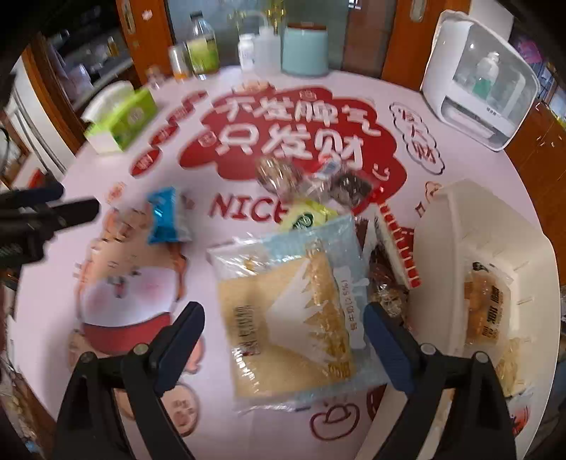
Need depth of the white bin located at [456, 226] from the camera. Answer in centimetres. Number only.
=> 12.2
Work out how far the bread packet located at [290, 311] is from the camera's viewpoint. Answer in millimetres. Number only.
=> 151
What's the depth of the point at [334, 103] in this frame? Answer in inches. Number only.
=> 13.1
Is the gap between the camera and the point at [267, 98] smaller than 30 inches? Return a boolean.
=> True
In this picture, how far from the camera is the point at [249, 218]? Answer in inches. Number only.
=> 8.8
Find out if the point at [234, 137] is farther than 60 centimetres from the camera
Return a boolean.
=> False
